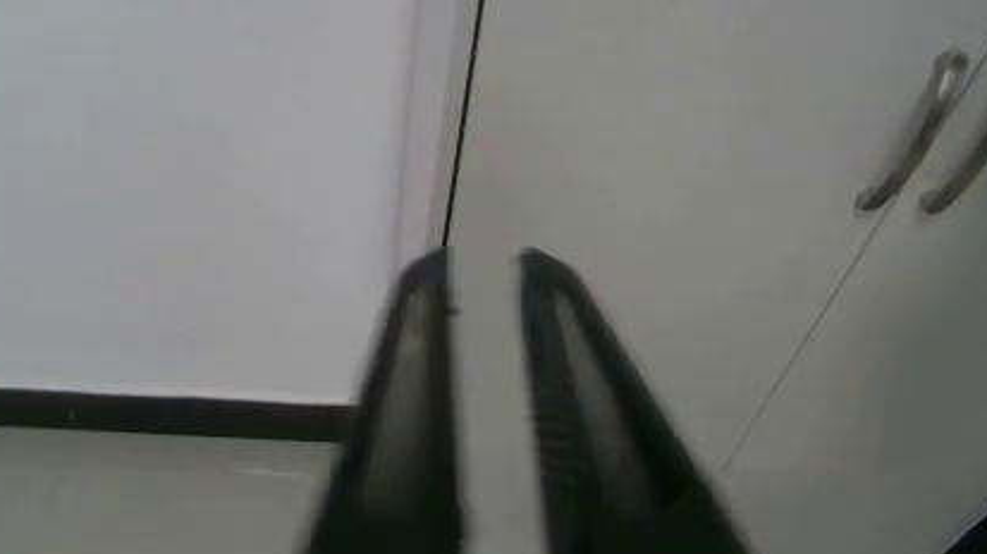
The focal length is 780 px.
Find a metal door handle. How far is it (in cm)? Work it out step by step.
Position in the image: (947, 75)
Edge pixels: (872, 208), (962, 53)
Apparent size = √((962 - 872)² + (208 - 53)²) = 179 px
Real size ≈ 7.7 cm
Depth = focal length × real size / apparent size = 780 × 7.7 / 179 = 33.6 cm
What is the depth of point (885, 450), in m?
0.53
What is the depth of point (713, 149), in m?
0.37
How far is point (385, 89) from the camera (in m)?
0.59
